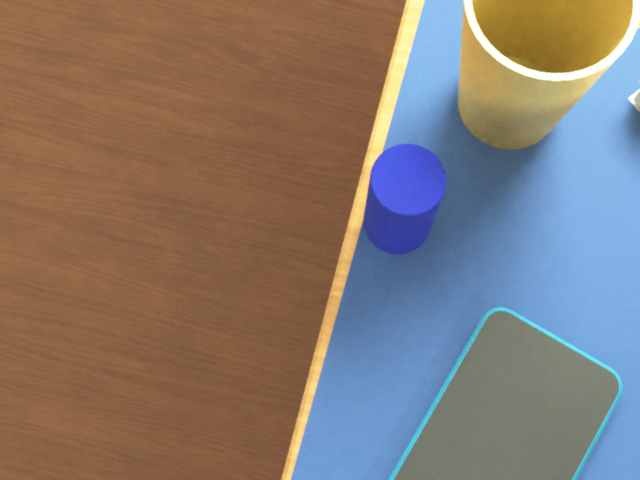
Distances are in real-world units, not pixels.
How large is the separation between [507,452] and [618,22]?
7.89 inches

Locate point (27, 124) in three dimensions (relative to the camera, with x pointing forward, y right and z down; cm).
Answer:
(137.6, -32.8, -13.0)

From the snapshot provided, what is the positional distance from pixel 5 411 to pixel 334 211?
411 mm

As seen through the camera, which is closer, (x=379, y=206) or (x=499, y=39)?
(x=379, y=206)

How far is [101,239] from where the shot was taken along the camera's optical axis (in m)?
1.341

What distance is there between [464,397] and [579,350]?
0.197 ft

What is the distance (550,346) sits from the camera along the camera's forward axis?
58.1 cm

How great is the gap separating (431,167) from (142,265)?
2.722ft

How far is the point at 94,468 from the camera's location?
1.275 metres

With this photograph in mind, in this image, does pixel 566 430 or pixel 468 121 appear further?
pixel 468 121

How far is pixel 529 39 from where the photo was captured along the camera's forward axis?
0.607m

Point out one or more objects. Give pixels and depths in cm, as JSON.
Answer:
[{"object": "cylinder", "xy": [403, 198], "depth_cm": 53.9}]

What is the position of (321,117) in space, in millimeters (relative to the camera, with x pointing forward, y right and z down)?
(1382, 2, -138)

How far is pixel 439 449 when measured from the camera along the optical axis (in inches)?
22.34

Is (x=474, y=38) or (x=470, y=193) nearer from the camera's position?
(x=474, y=38)

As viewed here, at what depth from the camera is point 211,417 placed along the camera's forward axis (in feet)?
4.235

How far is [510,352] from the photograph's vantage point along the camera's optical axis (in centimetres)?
58.0

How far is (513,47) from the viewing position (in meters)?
0.616
